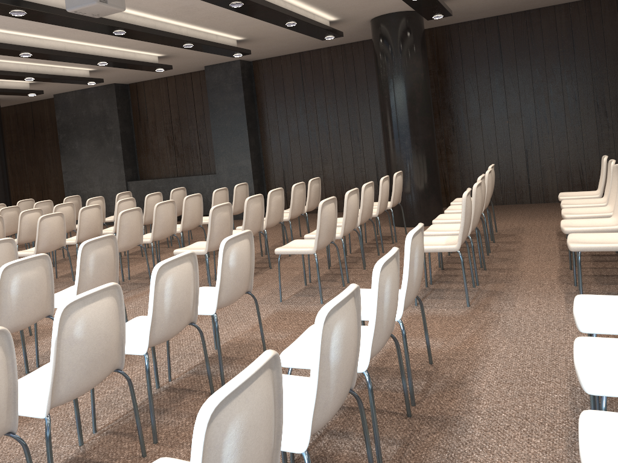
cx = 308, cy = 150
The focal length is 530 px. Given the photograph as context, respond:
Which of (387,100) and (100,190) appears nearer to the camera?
(387,100)

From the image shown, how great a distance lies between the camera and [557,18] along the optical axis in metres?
8.40

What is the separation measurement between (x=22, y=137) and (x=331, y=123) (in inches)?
336

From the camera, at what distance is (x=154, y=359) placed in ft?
10.8

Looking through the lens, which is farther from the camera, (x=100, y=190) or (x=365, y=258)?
(x=100, y=190)

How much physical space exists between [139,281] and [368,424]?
4268 mm

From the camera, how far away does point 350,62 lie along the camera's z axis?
32.3 ft

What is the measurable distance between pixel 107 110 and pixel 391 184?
23.2 ft

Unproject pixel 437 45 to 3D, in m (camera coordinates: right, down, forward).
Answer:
(2.24, -1.81, 9.18)

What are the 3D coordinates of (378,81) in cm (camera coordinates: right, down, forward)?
(105, -103, 801)

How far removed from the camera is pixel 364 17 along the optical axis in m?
7.79

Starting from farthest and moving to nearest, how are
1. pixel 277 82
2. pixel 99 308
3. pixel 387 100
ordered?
pixel 277 82 → pixel 387 100 → pixel 99 308

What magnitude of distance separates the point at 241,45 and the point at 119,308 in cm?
696

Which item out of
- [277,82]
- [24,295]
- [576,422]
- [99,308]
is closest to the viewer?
[99,308]

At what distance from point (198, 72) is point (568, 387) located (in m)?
9.70

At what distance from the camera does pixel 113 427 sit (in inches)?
113

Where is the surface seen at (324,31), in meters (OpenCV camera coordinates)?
(0.22, -1.65, 7.39)

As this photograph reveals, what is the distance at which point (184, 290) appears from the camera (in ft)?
9.43

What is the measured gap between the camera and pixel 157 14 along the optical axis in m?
6.43

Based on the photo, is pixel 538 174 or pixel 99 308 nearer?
pixel 99 308

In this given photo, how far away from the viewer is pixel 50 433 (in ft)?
6.94

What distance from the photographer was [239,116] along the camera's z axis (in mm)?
10444

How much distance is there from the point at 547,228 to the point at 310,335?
5.07m
